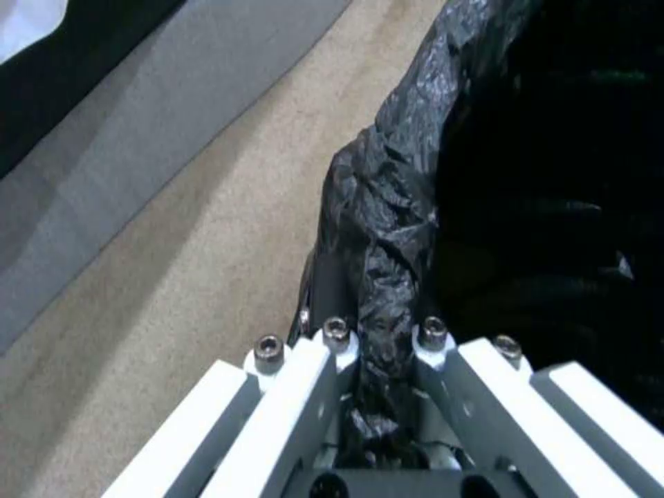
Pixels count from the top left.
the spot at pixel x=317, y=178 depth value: 56.2 centimeters
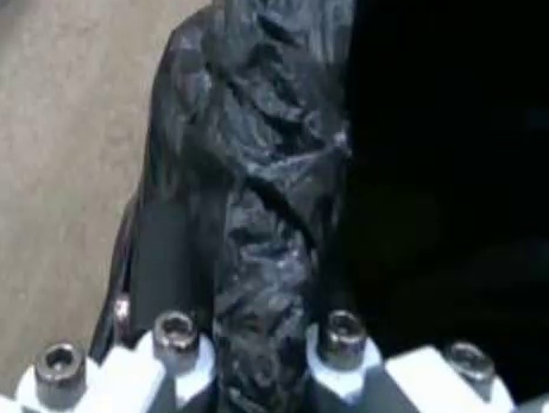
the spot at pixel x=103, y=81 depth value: 60.6 centimeters
